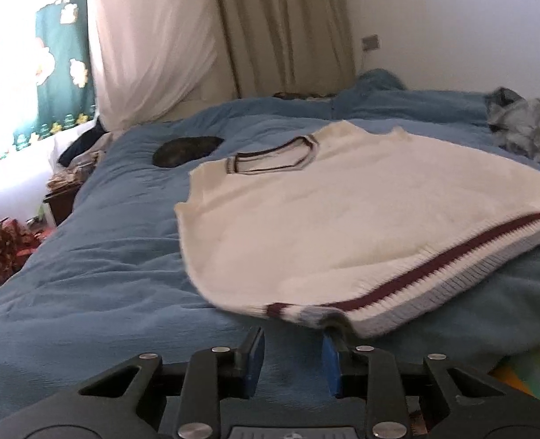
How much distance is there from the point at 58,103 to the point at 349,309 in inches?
84.16

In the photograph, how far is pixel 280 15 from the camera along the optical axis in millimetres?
1723

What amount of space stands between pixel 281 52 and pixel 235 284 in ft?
6.255

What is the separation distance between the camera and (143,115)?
1748 millimetres

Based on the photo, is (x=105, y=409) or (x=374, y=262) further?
(x=374, y=262)

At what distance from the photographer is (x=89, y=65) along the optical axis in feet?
5.285

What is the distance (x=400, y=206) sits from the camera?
0.318 metres

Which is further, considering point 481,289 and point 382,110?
point 382,110

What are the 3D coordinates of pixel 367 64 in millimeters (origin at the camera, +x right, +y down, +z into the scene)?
(573, -959, 1795)

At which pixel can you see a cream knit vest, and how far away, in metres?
[338, 197], 0.401 metres

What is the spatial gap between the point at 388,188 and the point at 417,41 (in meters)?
1.432

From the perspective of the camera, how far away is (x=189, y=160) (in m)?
1.156

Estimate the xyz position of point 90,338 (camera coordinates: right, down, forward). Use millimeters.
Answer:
(-119, 73, 181)

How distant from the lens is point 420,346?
165 millimetres

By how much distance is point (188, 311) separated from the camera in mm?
220

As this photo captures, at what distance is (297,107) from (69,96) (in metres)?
1.371

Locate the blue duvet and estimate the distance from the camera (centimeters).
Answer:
(94,281), 30.4 centimeters

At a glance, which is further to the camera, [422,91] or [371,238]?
[422,91]

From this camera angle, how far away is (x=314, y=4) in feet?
5.697
